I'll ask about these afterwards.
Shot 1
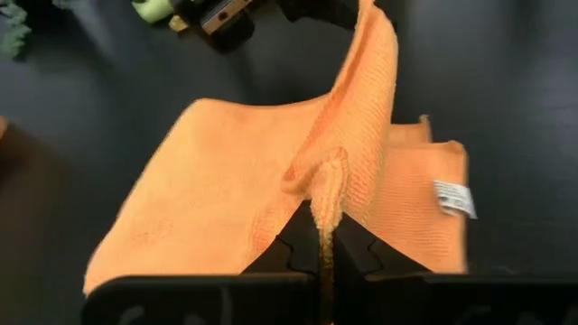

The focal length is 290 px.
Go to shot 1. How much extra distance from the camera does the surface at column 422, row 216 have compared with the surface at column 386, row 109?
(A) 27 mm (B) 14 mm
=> A
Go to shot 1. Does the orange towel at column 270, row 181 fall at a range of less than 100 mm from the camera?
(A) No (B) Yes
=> A
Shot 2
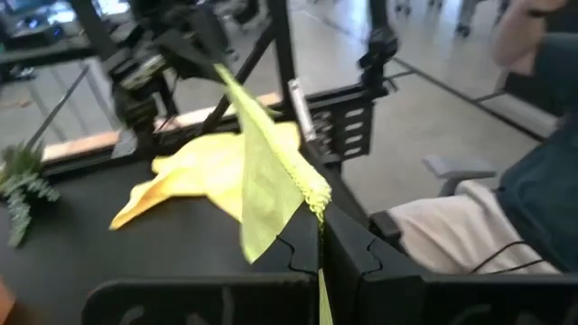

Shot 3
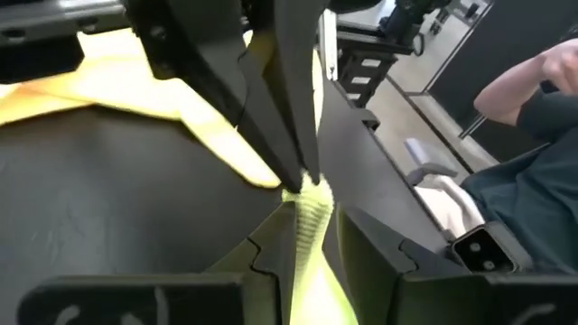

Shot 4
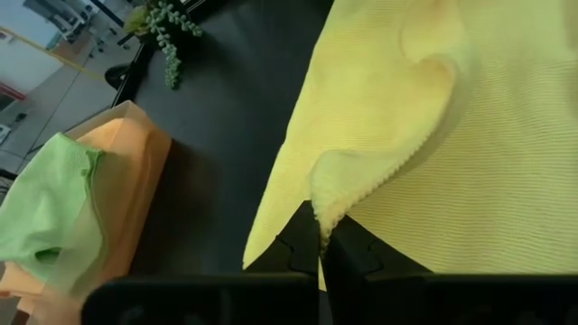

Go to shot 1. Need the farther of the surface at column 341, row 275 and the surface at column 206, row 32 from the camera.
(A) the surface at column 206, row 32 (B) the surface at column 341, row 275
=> A
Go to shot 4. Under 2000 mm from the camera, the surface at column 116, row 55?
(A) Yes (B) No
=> B
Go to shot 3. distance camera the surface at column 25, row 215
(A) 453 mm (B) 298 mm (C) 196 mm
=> C
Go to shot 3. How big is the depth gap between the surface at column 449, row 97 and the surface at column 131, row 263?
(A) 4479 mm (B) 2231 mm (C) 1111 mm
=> B
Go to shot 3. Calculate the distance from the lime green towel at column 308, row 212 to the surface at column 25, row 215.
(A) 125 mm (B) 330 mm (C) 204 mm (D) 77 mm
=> C
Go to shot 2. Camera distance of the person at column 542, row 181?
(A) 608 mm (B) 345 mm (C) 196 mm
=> A
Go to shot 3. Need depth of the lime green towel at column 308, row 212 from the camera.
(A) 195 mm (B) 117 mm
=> B
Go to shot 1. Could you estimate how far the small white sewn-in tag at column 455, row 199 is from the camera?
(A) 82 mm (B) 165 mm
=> B
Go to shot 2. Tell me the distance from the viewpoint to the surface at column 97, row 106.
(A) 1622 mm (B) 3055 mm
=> B
